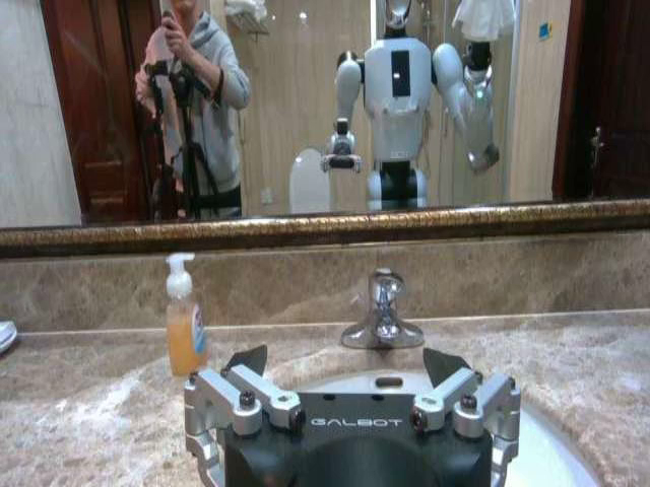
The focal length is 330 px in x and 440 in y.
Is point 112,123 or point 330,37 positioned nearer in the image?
point 112,123

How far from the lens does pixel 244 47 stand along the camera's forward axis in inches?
99.48

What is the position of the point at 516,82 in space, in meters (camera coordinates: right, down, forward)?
(1.163, -0.761, 2.027)

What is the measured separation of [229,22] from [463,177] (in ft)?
6.344

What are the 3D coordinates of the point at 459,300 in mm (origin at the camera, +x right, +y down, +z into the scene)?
(256, 82, 644)

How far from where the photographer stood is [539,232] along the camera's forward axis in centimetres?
61.4

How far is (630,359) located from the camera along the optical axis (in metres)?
0.518

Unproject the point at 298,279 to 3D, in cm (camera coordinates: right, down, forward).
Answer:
(-6.3, 5.1, 65.1)

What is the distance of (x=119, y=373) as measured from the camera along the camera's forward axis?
0.570 meters

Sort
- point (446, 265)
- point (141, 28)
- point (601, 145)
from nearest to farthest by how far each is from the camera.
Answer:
point (446, 265), point (601, 145), point (141, 28)

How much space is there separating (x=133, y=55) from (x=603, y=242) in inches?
83.61

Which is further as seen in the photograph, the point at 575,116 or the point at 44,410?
the point at 575,116

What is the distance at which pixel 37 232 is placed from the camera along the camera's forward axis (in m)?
0.652

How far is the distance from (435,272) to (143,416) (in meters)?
0.528

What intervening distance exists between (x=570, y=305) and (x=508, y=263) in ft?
0.468

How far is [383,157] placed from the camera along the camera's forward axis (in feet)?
4.022

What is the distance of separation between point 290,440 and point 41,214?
1372mm

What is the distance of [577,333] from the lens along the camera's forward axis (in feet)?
1.920

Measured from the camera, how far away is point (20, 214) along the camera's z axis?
102.6cm

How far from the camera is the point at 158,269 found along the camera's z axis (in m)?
0.660

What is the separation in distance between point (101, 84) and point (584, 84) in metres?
2.470

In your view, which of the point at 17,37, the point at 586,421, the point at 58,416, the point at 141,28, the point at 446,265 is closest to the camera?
the point at 586,421
